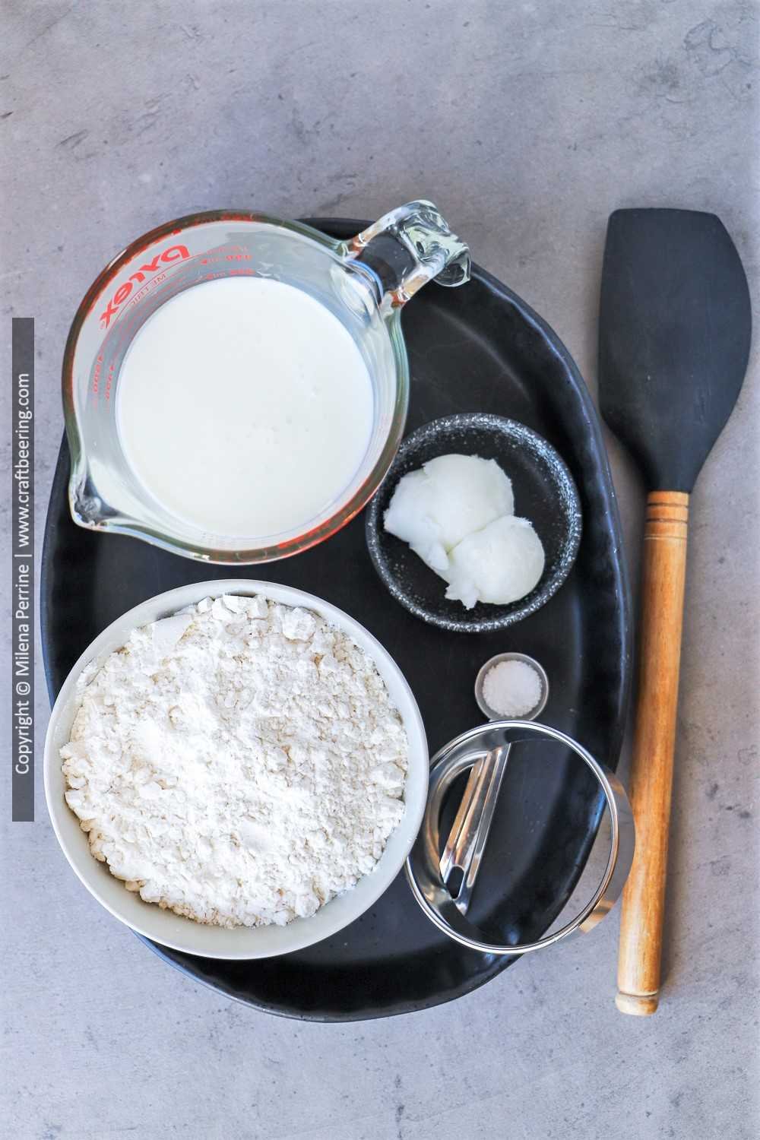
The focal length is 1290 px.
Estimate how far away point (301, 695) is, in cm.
44.2
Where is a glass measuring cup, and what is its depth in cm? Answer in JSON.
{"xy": [248, 252], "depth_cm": 45.4}
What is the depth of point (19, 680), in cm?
52.6
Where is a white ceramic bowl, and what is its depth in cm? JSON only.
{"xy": [239, 935], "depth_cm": 44.5}
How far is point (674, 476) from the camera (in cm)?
50.6
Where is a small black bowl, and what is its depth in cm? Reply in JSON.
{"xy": [530, 503], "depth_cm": 49.6}
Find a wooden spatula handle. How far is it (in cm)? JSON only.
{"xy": [653, 747], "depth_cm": 49.9}
